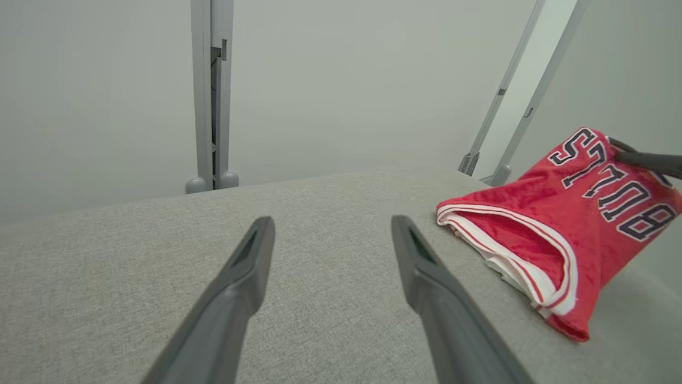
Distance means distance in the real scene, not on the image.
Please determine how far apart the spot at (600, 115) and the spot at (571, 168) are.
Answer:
75.7 cm
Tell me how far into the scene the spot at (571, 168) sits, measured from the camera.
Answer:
32.3 cm
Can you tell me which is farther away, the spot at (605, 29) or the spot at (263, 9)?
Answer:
The spot at (605, 29)
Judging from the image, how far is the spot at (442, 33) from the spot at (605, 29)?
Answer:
48.0 cm
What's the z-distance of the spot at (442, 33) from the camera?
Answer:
80.4 cm
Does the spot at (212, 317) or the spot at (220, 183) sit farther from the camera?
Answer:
The spot at (220, 183)
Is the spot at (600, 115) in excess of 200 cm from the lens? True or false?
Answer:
False
